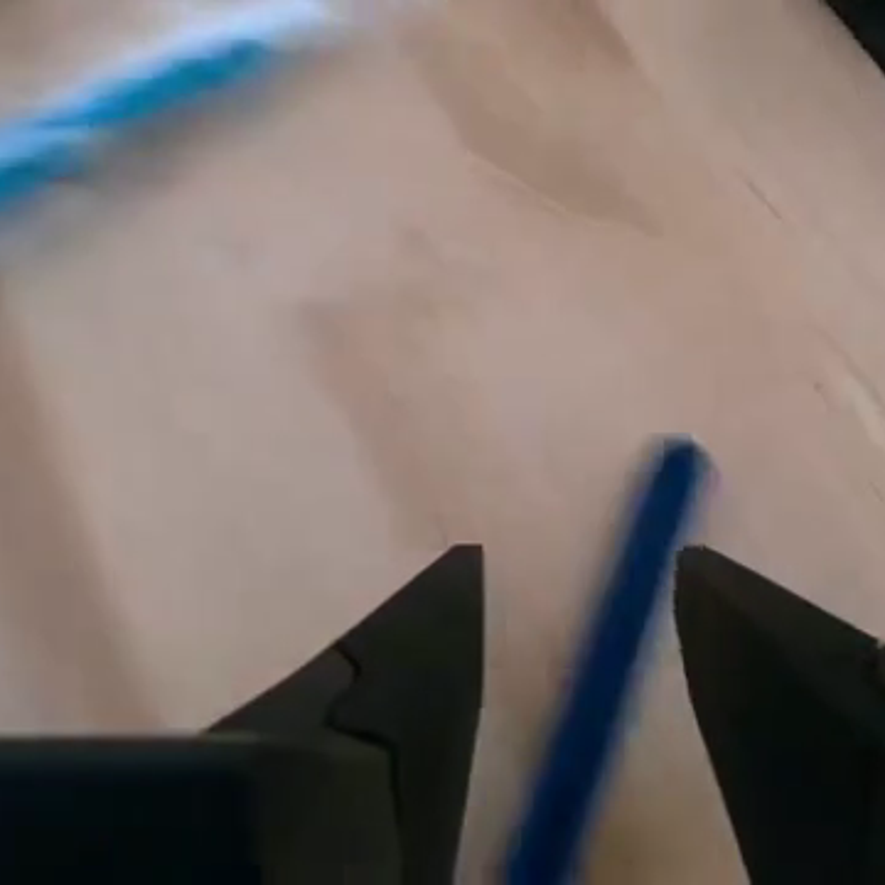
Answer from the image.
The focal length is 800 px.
Along the camera's viewing axis, the blue razor at [608, 642] is 13.1 cm out.
Measured left/right from the fingertips, the blue razor at [608, 642] sits 0.6 cm right.
To line the gripper up with the blue razor at [608, 642] in its own frame, it must move 1.9 cm down.
